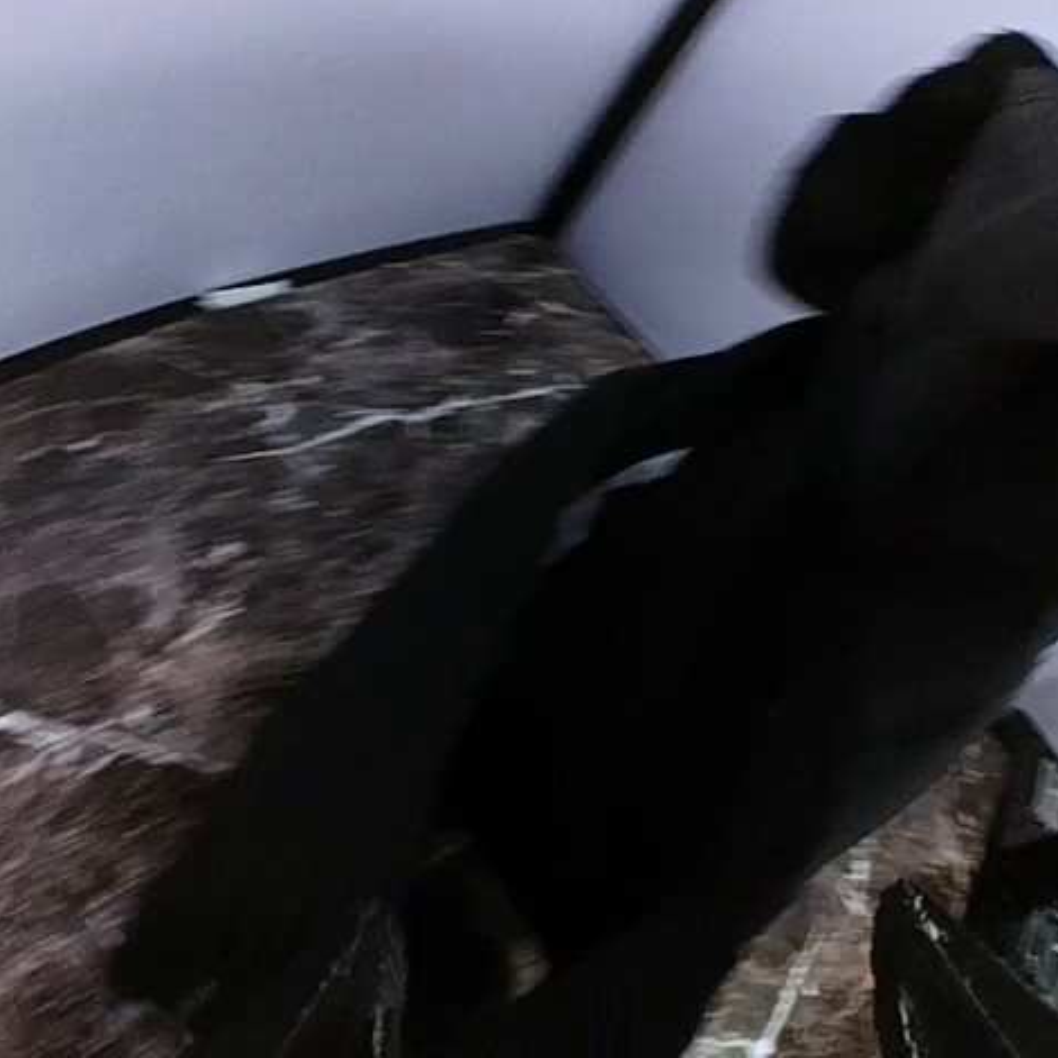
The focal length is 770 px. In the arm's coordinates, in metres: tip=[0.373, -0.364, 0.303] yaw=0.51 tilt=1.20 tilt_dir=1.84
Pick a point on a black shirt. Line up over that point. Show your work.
Black shirt: pixel (825, 609)
Going straight down, the gripper lands at: (303, 1004)
Error right in the image ~ 0.109 m
Error up in the image ~ 0.123 m
Image right, in the arm's axes = (cos(yaw), sin(yaw)) = (cos(0.51), sin(0.51)) = (0.873, 0.488)
Image up, in the arm's axes = (-sin(yaw), cos(yaw)) = (-0.488, 0.873)
Move = error right * image right + error up * image up = 0.109 * (0.873, 0.488) + 0.123 * (-0.488, 0.873) = (0.035, 0.161) m
Goal = tip + move = (0.373, -0.364) + (0.035, 0.161) = (0.408, -0.203) m
Distance to move = sqrt(0.035**2 + 0.161**2) = 0.165 m
Lined up before the move (within 0.02 m)? 0.165 >= 0.02, so no
